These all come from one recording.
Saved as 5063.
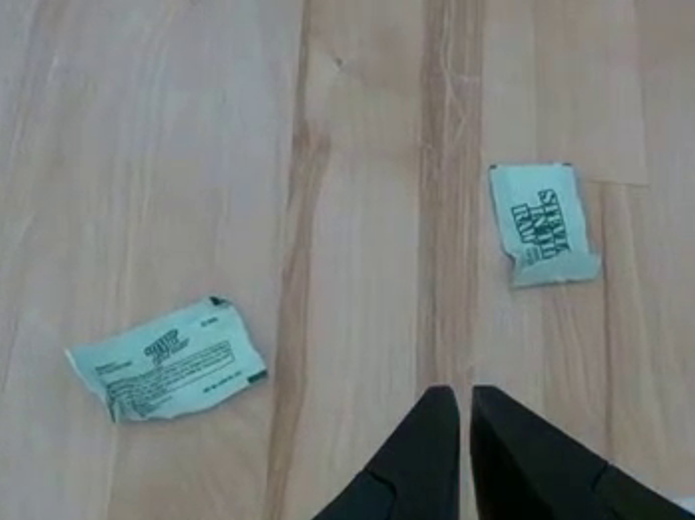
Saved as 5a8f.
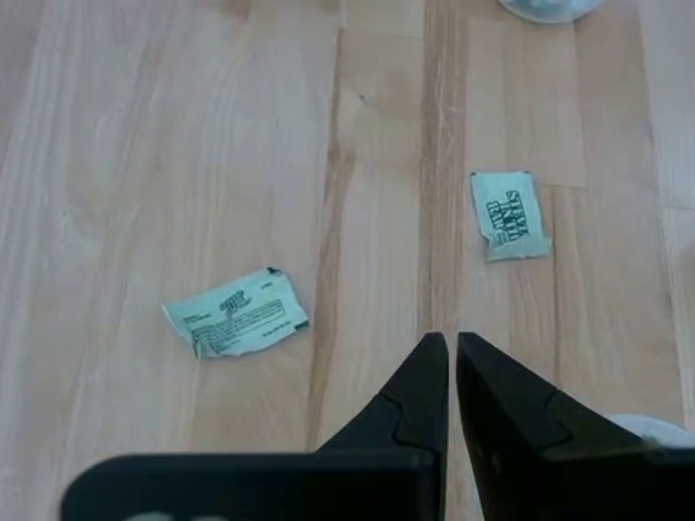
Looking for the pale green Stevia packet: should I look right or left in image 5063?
Left
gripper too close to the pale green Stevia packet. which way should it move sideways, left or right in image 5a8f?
Left
